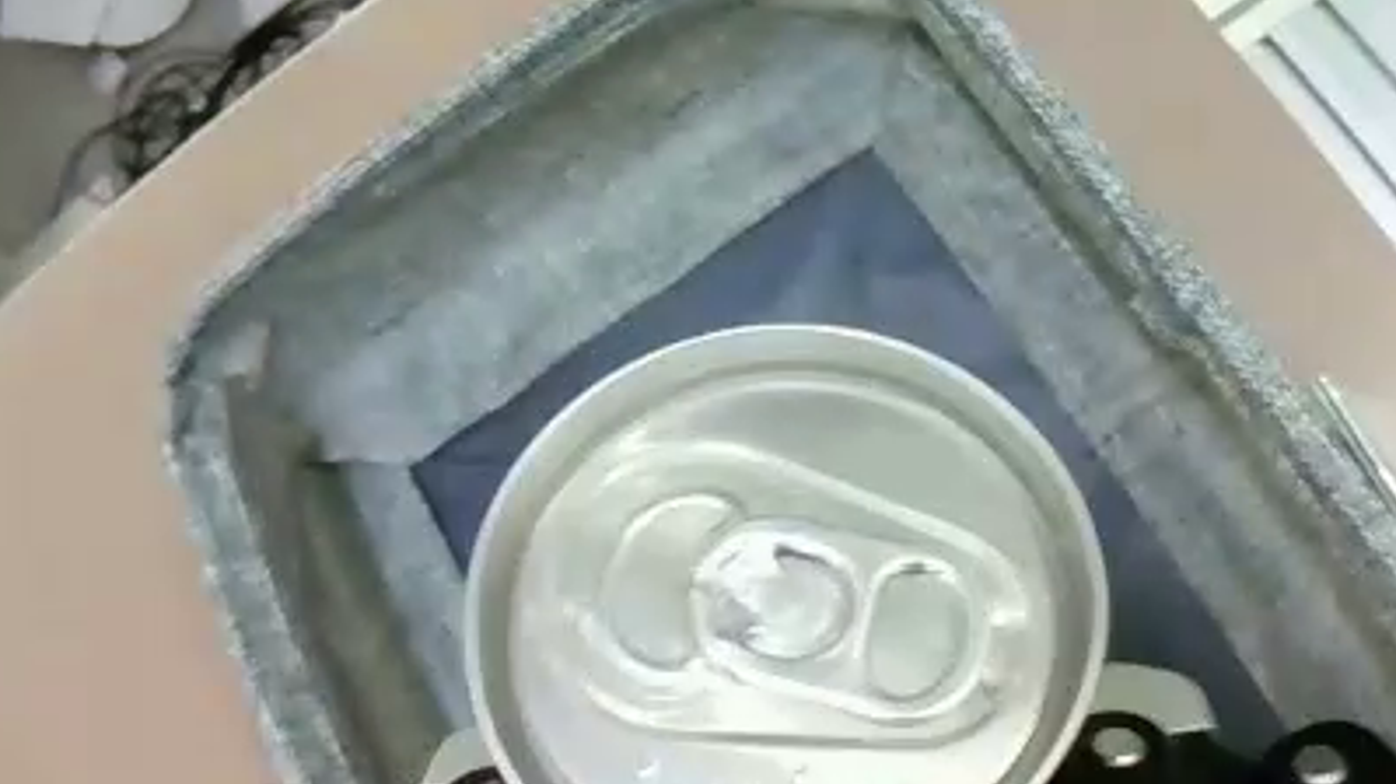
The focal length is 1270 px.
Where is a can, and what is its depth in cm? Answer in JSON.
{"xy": [785, 617], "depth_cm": 10.2}
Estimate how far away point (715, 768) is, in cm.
9.7
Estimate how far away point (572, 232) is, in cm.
34.8
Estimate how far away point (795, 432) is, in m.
0.112
